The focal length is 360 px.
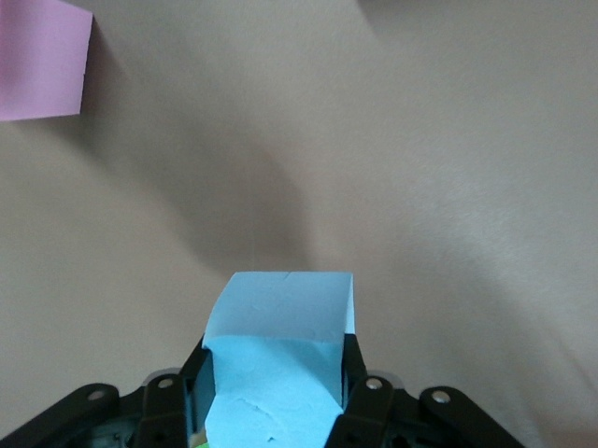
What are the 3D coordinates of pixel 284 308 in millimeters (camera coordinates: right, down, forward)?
(-7, 33, 146)

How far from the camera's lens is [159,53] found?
8.40 inches

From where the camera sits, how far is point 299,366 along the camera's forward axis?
0.131 meters

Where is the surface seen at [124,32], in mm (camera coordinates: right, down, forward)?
(-104, -115, 211)

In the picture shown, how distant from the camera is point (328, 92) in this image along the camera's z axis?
0.701 feet

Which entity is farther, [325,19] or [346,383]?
[325,19]

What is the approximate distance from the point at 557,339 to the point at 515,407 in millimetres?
68

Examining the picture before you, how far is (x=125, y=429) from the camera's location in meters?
0.104

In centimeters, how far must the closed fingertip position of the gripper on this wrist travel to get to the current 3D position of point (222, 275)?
11.2

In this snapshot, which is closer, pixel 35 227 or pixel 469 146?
pixel 469 146

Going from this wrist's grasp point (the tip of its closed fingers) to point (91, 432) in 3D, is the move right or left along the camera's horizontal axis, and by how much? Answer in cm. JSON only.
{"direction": "left", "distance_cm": 4.8}

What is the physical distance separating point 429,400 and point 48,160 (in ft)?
0.876

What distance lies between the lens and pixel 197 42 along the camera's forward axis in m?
0.210

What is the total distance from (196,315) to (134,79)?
0.168m

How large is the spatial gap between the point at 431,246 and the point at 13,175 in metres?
0.290

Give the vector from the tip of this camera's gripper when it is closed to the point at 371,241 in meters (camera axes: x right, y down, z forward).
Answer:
(0.057, -0.053, 0.080)

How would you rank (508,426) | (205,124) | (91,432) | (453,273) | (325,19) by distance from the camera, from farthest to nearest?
(508,426)
(453,273)
(205,124)
(325,19)
(91,432)

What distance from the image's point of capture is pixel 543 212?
0.228 metres

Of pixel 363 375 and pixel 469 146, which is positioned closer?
pixel 363 375

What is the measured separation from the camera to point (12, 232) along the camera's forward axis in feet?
0.864

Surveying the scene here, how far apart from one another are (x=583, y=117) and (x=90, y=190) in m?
0.313

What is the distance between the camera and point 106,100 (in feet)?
0.738

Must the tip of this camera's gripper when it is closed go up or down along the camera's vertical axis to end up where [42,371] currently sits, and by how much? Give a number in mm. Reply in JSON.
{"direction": "down", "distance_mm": 62}

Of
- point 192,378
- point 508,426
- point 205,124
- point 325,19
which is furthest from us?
point 508,426

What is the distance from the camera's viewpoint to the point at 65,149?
0.238 metres

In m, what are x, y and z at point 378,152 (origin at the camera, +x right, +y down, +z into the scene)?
(0.047, -0.047, 0.223)

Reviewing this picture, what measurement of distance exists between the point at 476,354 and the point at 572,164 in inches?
5.77
